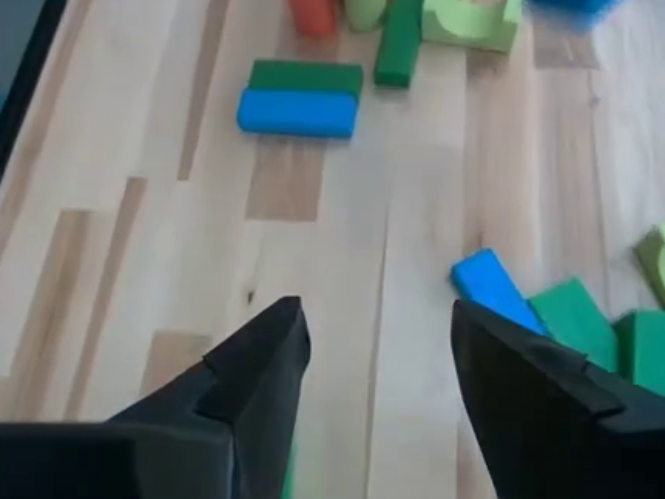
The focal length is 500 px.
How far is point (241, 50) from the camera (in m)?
0.365
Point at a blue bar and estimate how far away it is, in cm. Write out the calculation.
Pixel: (295, 113)
Edge pixels: (238, 110), (355, 116)
Span in pixels = sqrt((355 - 238)^2 + (116 - 110)^2) = 117 px
True span: about 7.8 cm
Depth = focal length * true span / span in pixels = 500 * 7.8 / 117 = 33.3 cm
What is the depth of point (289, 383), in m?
0.091
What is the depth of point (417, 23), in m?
0.334
